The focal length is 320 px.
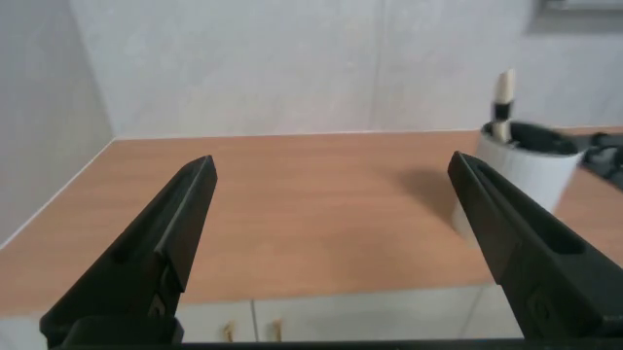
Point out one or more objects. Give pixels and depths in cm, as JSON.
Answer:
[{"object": "holder", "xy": [531, 170], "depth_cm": 47.1}]

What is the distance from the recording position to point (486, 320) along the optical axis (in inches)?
24.40

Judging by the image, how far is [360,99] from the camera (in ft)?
3.17

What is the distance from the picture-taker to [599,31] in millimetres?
933

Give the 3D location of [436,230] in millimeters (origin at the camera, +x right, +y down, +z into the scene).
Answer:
(241, 99, 605)

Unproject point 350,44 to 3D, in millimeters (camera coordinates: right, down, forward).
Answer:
(111, -375, 872)

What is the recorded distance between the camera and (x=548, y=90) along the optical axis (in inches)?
40.13

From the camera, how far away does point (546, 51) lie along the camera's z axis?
0.95 metres

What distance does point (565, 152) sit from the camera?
483mm

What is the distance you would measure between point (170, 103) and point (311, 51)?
429mm

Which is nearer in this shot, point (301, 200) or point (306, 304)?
point (306, 304)

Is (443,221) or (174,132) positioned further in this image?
(174,132)

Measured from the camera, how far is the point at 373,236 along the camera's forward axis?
0.58 m

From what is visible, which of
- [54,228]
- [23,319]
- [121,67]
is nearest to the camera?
[23,319]

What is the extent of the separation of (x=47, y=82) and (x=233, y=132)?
453mm

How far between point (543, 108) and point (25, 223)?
144.0 centimetres

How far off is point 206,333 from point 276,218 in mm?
233

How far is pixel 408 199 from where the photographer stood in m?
0.69
